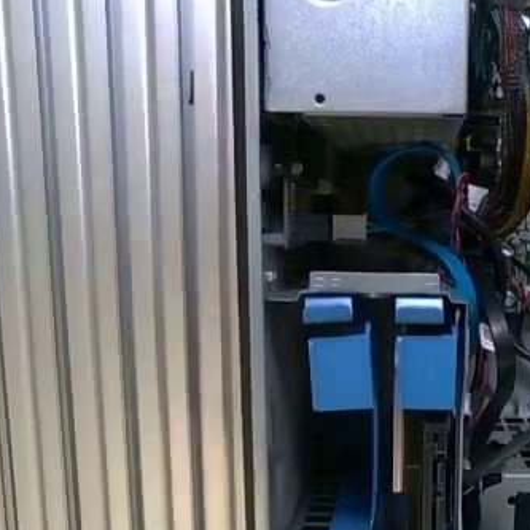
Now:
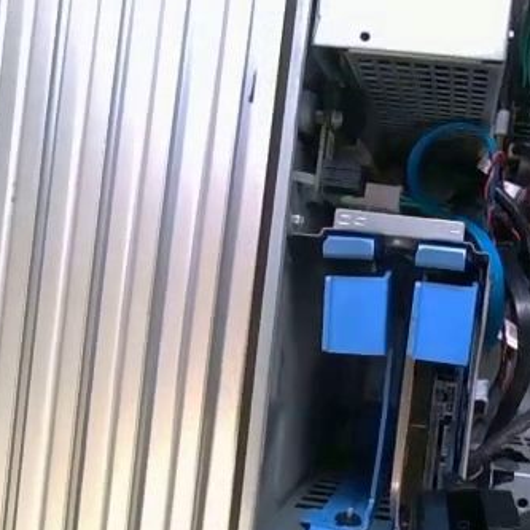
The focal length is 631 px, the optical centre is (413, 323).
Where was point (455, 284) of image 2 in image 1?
[435, 333]
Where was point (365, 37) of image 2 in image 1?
[320, 99]
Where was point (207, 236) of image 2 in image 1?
[168, 252]
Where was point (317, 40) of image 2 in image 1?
[270, 106]
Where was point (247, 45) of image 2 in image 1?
[179, 45]
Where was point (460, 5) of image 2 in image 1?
[415, 57]
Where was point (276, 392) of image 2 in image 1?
[271, 446]
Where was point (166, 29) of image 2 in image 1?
[88, 33]
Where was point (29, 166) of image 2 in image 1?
out of view
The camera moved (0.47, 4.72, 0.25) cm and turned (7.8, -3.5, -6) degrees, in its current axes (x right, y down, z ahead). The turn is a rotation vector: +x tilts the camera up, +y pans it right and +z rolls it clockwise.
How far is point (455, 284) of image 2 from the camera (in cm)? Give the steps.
Same point in image 1: (435, 333)
Lens distortion: small
With the camera's turn undone = (435, 333) rotated by (-7.8, 3.5, 6) degrees = (468, 424)
Shift in y = 424 - 284 = 140 px
Pixels from centre = 424 - 323 = 101 px
Depth = (focal length * move down - pixels from centre * move ahead) / shift = (631 * 4.72 - 101 * 0.25) / 140 = (2978.32 - 25.25) / 140 = 2953.07 / 140 = 21.1 cm
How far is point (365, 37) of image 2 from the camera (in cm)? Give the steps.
Same point in image 1: (320, 99)
Lens distortion: small
With the camera's turn undone = (320, 99) rotated by (-7.8, 3.5, 6) degrees = (380, 187)
Shift in y = 187 - 37 = 150 px
Pixels from centre = 187 - 323 = -136 px
Depth = (focal length * move down - pixels from centre * move ahead) / shift = (631 * 4.72 - (-136) * 0.25) / 150 = (2978.32 - (-34)) / 150 = 3012.32 / 150 = 20.1 cm
